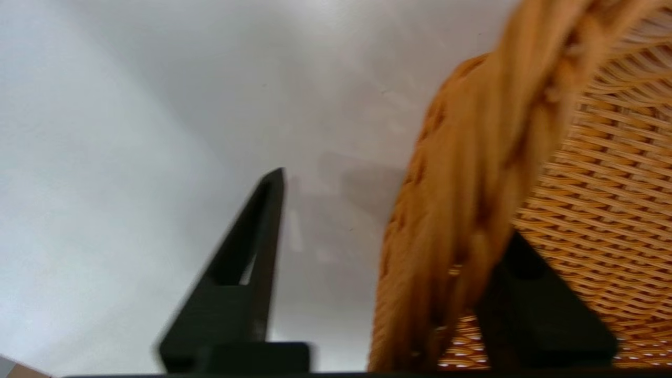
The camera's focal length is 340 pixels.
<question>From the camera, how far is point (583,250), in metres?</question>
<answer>0.177 m</answer>
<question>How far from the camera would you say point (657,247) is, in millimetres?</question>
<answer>179 mm</answer>
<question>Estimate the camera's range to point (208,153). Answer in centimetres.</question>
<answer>13.8 cm</answer>
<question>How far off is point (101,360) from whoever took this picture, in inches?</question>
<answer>6.9 in</answer>
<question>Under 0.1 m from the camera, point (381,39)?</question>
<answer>no</answer>
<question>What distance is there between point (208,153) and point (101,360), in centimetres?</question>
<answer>13.2 cm</answer>
